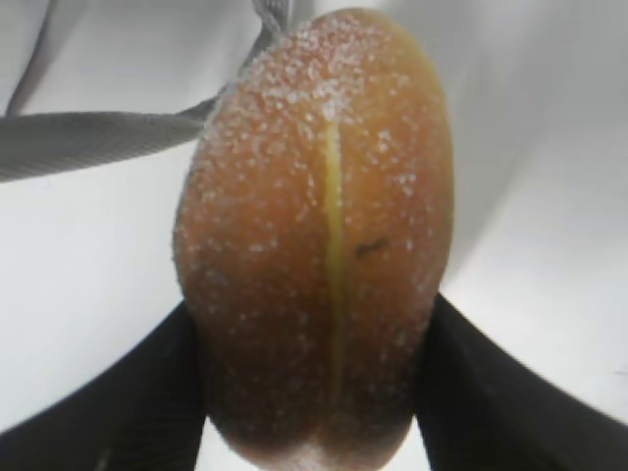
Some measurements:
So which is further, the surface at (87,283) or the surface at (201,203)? The surface at (87,283).
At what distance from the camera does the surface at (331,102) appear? About 8.0 cm.
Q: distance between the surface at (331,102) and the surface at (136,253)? About 18.1 cm.
